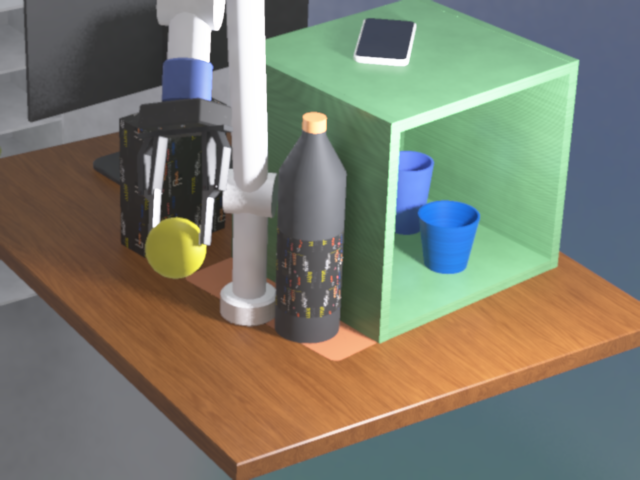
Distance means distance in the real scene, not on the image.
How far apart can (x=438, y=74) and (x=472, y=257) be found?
32.0cm

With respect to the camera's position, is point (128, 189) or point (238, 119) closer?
point (238, 119)

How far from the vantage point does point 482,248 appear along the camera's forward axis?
2797 mm

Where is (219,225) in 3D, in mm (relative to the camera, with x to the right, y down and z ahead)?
(-149, -22, 2849)

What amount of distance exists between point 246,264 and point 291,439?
0.307 meters

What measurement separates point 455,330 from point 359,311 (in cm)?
13.7

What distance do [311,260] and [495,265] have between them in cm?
35.7

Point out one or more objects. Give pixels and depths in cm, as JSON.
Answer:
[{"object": "cup", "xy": [411, 190], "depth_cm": 278.5}]

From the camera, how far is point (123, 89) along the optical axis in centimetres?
290.8

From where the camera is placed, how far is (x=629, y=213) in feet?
15.963

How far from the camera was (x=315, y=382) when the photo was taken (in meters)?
2.482

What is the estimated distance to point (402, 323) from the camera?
259.3 centimetres

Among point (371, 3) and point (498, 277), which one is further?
point (371, 3)

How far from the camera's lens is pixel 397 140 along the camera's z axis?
2.446m

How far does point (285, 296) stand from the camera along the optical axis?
2548 millimetres

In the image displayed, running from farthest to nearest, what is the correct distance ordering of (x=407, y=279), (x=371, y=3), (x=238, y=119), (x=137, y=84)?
1. (x=371, y=3)
2. (x=137, y=84)
3. (x=407, y=279)
4. (x=238, y=119)

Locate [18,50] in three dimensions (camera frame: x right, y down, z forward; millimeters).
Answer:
(-659, -414, 4196)

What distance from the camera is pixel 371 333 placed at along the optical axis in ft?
8.468
